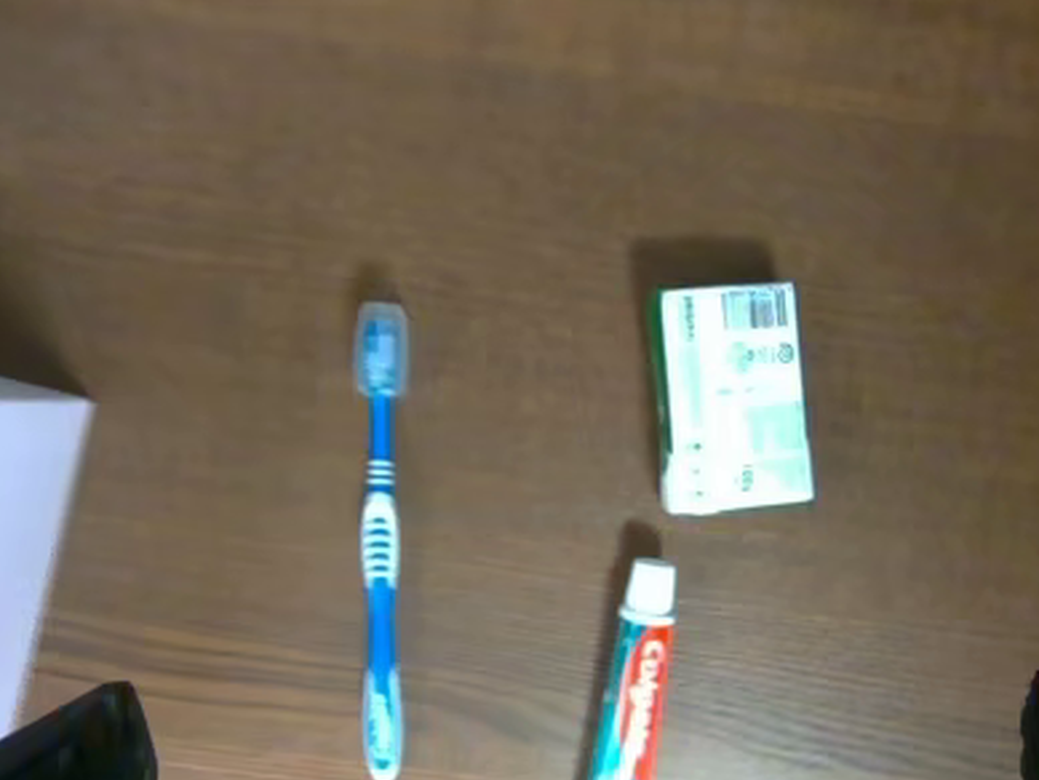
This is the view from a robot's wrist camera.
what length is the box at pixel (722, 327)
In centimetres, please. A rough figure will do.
8cm
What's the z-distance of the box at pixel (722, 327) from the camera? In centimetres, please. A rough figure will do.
33cm
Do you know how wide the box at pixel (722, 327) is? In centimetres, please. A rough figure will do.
6cm
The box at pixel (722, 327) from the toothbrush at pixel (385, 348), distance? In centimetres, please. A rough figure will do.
13cm
